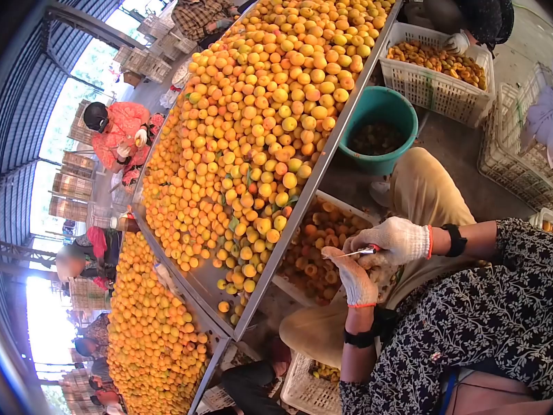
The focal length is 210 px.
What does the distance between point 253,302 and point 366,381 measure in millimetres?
349

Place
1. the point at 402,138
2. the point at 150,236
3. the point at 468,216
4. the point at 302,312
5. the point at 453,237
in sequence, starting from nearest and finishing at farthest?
the point at 453,237, the point at 468,216, the point at 302,312, the point at 402,138, the point at 150,236

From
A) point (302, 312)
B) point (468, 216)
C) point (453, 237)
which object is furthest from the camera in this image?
point (302, 312)

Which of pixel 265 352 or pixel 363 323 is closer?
pixel 363 323

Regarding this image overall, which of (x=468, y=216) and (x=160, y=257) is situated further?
(x=160, y=257)

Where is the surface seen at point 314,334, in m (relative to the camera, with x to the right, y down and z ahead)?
(0.091, 0.319, 0.456)

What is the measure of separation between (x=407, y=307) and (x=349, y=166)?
68.0cm

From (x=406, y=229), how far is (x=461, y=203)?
0.622 feet

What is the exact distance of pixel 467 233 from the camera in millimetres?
257

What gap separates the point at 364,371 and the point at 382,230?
0.889 feet

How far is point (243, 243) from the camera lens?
1.920 feet

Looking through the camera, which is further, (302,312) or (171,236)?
(171,236)

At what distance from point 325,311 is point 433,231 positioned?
0.374m

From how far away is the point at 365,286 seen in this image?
0.310m

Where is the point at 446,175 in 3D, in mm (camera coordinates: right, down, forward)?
(351, -70, 334)

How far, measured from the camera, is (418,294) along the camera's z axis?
310 millimetres

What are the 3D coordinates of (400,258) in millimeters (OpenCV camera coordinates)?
(202, 84, 298)

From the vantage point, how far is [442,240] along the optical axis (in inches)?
10.64

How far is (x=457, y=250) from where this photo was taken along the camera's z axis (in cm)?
26.5

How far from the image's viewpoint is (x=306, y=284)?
68.9 cm

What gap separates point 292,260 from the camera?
0.709 metres

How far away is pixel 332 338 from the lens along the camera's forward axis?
447 millimetres

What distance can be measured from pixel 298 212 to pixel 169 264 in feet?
1.882
